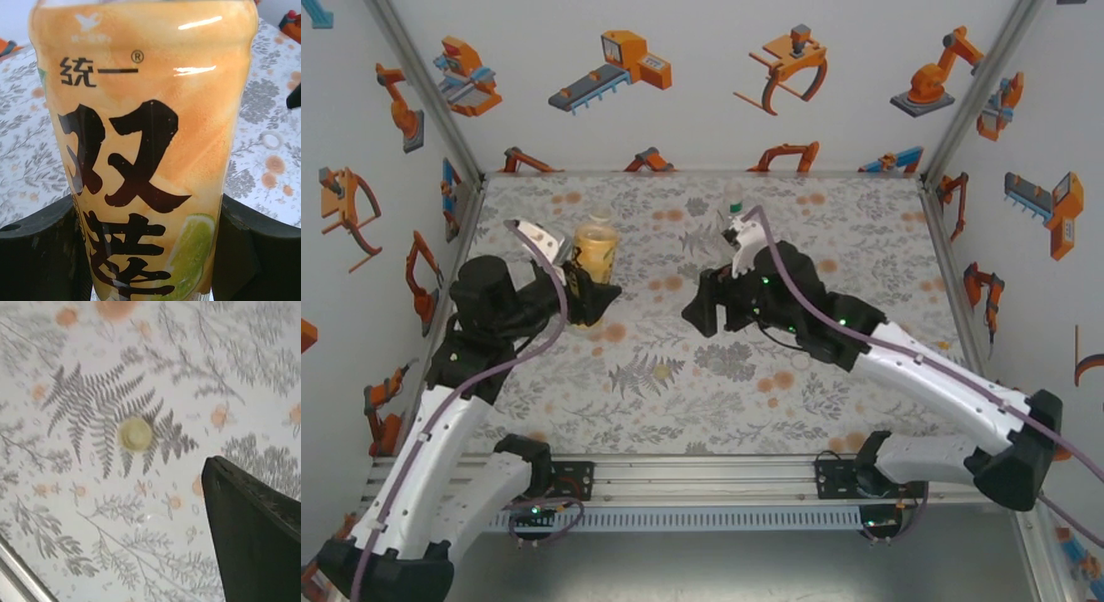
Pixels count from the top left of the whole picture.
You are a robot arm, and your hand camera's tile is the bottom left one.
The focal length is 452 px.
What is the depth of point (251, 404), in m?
0.37
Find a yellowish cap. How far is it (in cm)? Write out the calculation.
Location: (134, 434)
Endpoints: (118, 434), (153, 434)
Size in the image = 153 − 118 = 35 px
True size ≈ 3.3 cm
Depth = focal length × true size ÷ size in the image = 452 × 3.3 ÷ 35 = 42.6 cm
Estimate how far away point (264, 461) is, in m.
0.36
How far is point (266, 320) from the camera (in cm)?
37.7
